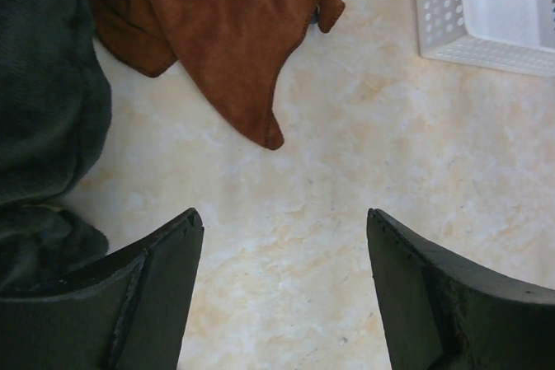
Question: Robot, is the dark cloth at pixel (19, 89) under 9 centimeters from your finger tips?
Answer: no

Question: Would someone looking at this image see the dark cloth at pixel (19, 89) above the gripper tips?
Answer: yes

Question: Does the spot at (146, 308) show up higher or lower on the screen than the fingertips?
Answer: lower

